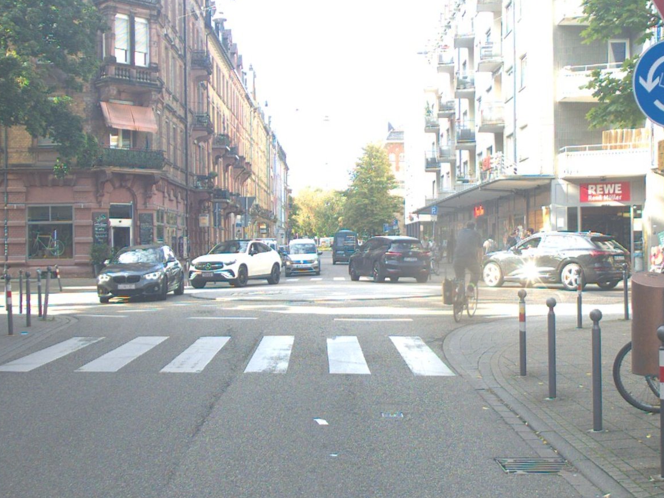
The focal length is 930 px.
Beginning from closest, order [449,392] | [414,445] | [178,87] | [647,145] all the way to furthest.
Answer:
1. [414,445]
2. [449,392]
3. [647,145]
4. [178,87]

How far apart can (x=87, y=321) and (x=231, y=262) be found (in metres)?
14.3

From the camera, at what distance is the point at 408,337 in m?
14.6

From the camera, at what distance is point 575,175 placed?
110 feet

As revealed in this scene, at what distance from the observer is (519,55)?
126 ft

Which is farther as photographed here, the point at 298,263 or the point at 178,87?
the point at 178,87

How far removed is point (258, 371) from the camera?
36.1ft

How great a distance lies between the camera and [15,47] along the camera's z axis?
35214 millimetres

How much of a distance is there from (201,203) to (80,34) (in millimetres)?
22352

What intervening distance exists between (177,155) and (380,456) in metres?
44.1

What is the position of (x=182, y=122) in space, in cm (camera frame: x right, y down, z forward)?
(-813, -659, 5082)

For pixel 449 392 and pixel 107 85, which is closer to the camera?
pixel 449 392

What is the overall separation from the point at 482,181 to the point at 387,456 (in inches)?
1425

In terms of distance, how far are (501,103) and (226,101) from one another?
35745 millimetres

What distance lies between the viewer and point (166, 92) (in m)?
45.4

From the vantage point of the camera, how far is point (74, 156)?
3454 centimetres

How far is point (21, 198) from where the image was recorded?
131 ft

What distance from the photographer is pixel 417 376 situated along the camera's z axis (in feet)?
35.3

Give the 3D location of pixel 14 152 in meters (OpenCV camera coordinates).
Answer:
(-13.50, -3.90, 39.84)

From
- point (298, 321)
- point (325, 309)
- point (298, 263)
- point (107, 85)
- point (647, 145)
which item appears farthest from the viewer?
point (298, 263)

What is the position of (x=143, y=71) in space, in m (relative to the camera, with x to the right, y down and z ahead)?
(-8.20, -7.35, 40.55)

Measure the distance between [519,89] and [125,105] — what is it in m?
17.1

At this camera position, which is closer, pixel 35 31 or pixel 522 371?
pixel 522 371
